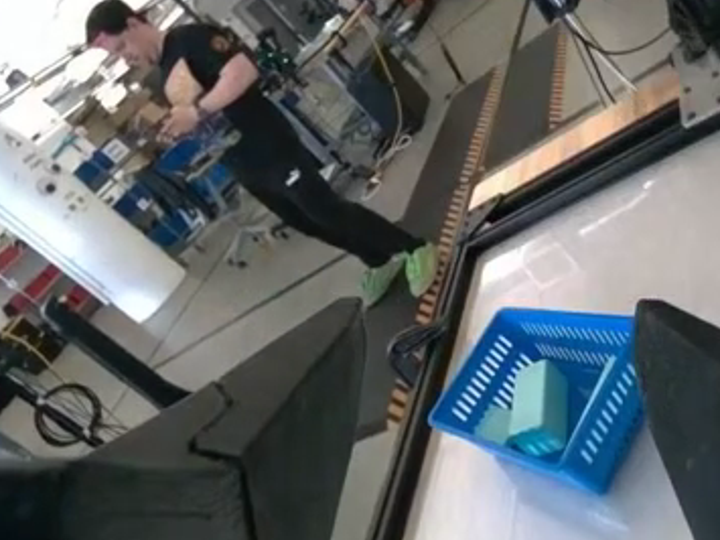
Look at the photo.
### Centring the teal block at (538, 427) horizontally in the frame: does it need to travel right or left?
left

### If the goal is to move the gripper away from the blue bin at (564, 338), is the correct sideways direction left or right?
left

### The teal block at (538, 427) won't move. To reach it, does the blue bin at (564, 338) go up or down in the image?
down

